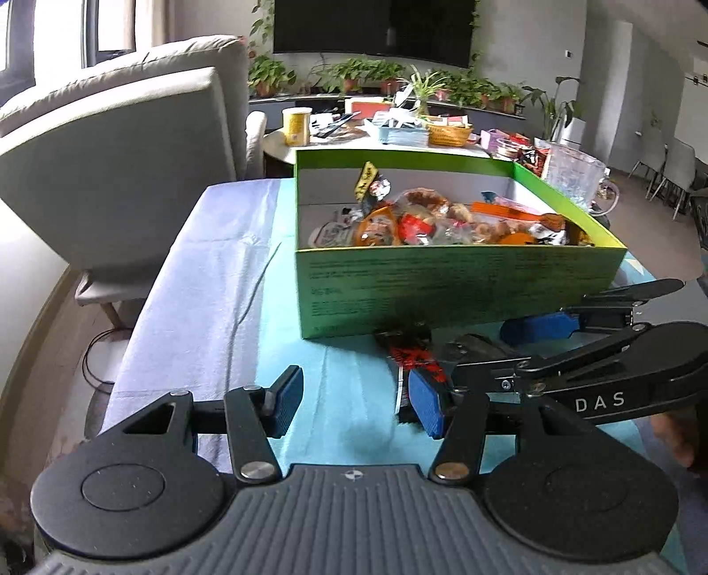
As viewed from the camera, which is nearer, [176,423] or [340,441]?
[176,423]

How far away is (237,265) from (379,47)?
101.36 inches

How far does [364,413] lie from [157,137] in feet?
1.741

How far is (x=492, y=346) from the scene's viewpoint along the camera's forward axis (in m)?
0.197

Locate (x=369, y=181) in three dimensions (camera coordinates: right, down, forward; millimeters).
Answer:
(15, -107, 294)

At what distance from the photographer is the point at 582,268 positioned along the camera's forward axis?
0.705ft

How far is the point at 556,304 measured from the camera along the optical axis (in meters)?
0.238

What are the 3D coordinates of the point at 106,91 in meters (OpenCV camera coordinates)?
(-0.418, -0.347, 0.359)

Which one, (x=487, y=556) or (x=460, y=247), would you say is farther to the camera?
(x=460, y=247)

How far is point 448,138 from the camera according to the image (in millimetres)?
1000

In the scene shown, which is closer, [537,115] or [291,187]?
[291,187]

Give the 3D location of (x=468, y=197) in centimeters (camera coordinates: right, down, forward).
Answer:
(14.5, -12.4, 38.8)

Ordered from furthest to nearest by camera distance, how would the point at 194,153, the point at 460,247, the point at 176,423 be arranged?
the point at 194,153 > the point at 460,247 > the point at 176,423

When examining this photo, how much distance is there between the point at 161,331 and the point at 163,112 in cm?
39.1

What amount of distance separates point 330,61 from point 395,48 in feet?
1.715

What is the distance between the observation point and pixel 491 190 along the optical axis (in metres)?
0.385

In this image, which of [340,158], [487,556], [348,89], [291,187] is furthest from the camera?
[348,89]

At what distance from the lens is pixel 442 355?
0.630ft

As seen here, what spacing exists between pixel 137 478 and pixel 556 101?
3.619m

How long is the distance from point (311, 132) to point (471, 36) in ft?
7.321

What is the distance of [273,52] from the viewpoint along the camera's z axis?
1901 mm

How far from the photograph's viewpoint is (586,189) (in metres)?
0.349

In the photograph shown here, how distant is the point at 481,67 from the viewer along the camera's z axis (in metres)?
2.210
